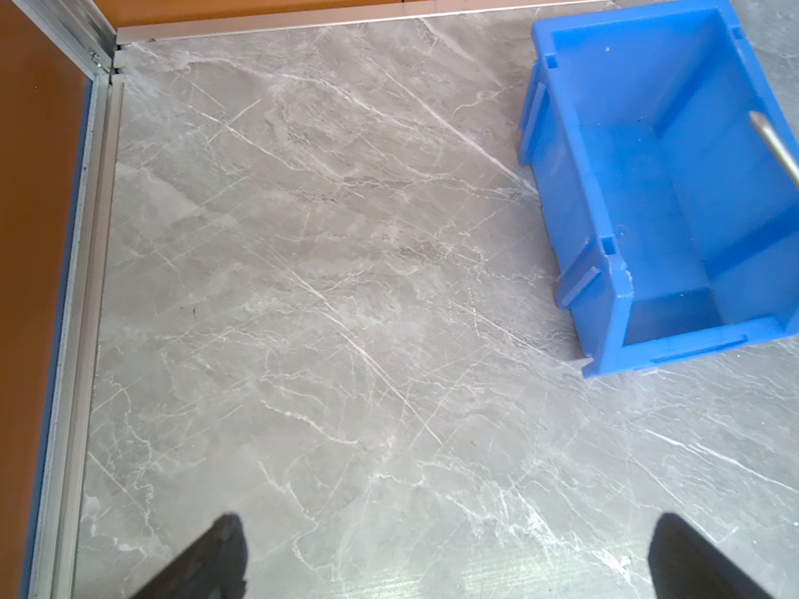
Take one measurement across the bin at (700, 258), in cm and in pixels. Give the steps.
Physical span ≈ 24.6 cm
Edges: (630, 8), (717, 351)
Span in the image = √((717 - 630)² + (351 - 8)²) = 354 px
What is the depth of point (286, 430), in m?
0.333
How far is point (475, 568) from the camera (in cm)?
31.1
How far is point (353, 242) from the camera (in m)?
0.378
